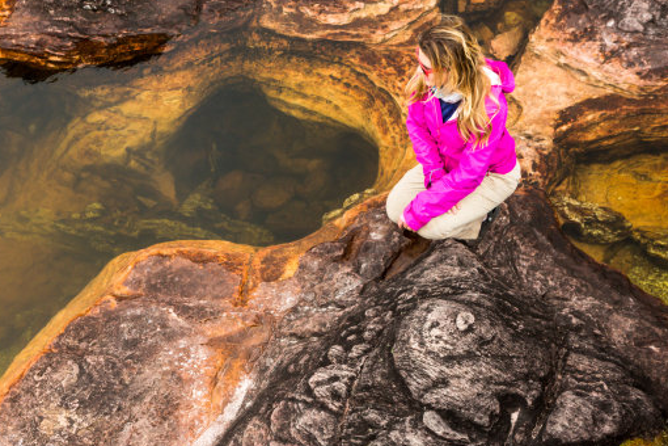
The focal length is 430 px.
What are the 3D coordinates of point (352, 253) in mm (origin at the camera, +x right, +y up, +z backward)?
(122, -200, -2834)

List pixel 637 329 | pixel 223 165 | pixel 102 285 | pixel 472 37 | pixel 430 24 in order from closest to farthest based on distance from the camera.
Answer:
pixel 472 37 → pixel 637 329 → pixel 102 285 → pixel 430 24 → pixel 223 165

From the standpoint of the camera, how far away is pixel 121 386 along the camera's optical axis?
2433mm

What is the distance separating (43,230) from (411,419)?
422 centimetres

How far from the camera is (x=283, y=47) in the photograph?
156 inches

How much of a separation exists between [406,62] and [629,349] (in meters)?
2.71

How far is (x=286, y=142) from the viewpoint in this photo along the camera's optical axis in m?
4.98

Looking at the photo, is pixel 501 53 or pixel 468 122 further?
pixel 501 53

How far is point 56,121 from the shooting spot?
12.9 ft

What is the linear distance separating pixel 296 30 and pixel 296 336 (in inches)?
104

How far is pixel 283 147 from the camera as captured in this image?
4987mm

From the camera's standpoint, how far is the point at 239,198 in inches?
193

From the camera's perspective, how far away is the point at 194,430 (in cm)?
230

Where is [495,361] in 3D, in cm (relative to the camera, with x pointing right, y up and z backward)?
(72, -61, -195)

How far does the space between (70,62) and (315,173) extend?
8.53ft

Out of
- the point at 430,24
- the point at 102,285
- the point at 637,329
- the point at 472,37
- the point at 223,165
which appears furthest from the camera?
the point at 223,165

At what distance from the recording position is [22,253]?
4399mm

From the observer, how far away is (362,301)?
2.54 meters

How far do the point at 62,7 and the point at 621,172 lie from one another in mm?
4910

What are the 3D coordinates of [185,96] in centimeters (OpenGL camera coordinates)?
(-144, 123, -403)

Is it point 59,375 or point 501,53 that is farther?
point 501,53

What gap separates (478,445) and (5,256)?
4.86 metres

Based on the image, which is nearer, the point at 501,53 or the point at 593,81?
the point at 593,81
